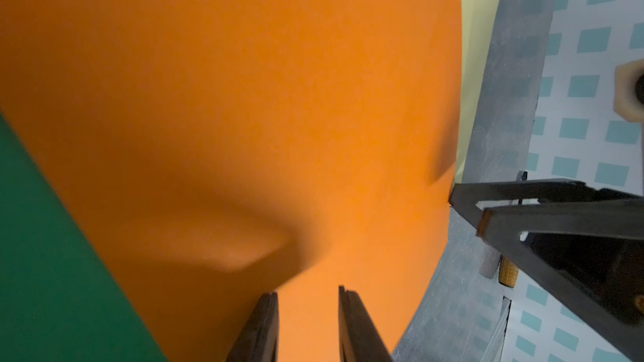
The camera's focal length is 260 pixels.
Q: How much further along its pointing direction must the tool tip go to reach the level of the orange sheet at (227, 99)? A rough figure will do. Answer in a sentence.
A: For the fingertips to be even with the orange sheet at (227, 99), the arm must advance 10 mm.
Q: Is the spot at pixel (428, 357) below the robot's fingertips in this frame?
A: Yes.
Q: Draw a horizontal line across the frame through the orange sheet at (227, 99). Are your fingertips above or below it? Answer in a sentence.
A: In the frame, the fingertips are below the orange sheet at (227, 99).
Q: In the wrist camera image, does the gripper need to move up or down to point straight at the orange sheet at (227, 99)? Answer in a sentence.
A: To face the orange sheet at (227, 99) head-on, the arm should shift in its camera frame up.
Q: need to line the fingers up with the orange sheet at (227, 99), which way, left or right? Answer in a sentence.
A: The side of the gripper that the orange sheet at (227, 99) is on is the left.
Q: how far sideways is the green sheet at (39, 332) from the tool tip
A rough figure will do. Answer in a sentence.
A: To be in line with the green sheet at (39, 332), the fingertips should slide 56 mm to the left.
